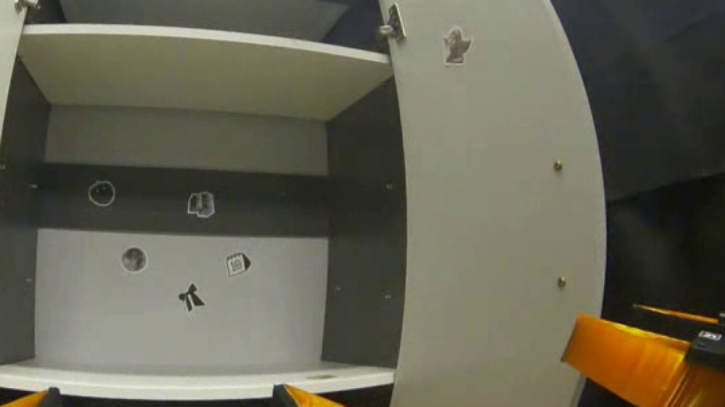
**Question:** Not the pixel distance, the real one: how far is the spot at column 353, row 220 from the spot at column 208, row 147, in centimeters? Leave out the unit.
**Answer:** 28.6

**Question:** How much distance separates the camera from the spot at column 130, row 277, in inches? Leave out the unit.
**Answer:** 24.5

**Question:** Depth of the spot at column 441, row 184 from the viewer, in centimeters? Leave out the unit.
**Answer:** 46.2

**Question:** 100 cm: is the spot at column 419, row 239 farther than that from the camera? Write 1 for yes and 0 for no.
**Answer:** 0

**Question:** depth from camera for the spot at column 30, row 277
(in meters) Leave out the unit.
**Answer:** 0.504

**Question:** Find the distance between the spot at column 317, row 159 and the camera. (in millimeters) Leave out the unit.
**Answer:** 795

